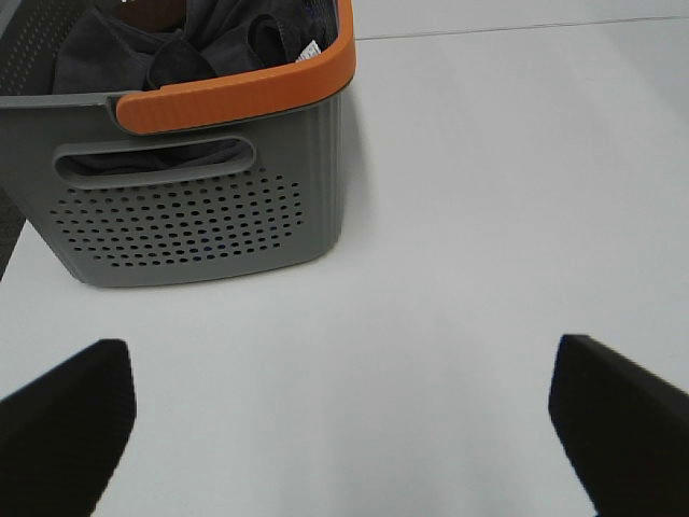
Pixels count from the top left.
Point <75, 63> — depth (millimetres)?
500 millimetres
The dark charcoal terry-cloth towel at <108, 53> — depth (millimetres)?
514 millimetres
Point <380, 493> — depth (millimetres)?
337 millimetres
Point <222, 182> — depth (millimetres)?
357 millimetres
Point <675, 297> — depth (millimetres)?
426 millimetres
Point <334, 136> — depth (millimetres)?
369 millimetres
